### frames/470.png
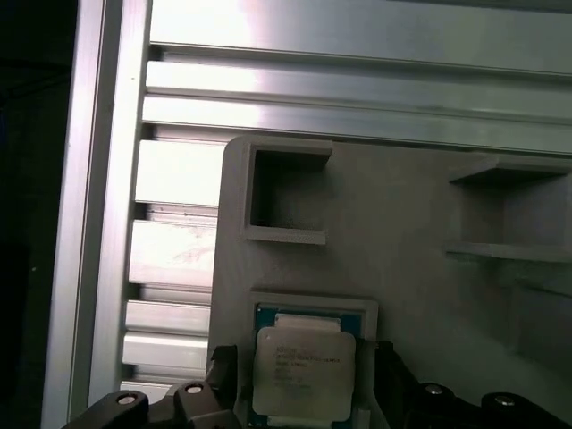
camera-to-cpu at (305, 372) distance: 15.0 cm.
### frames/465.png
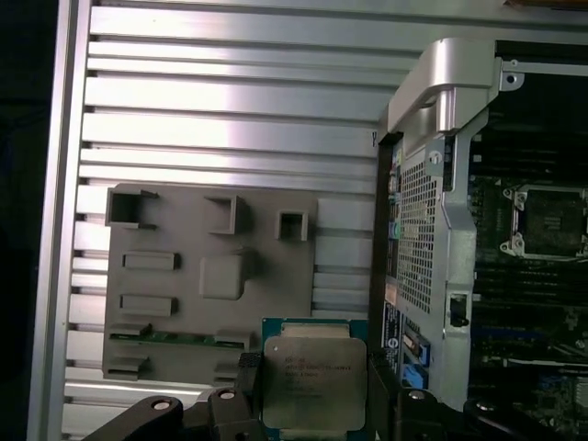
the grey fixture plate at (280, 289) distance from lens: 38.6 cm.
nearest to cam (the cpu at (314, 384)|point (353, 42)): The cpu at (314, 384).
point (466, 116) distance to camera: 22.5 cm.
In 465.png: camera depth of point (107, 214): 35.0 cm.
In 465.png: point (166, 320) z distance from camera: 38.6 cm.
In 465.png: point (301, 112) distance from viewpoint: 39.6 cm.
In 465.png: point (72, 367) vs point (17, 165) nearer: Point (72, 367).
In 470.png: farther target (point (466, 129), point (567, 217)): Point (466, 129).
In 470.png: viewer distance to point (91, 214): 17.6 cm.
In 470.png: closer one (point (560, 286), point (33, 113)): Point (560, 286).
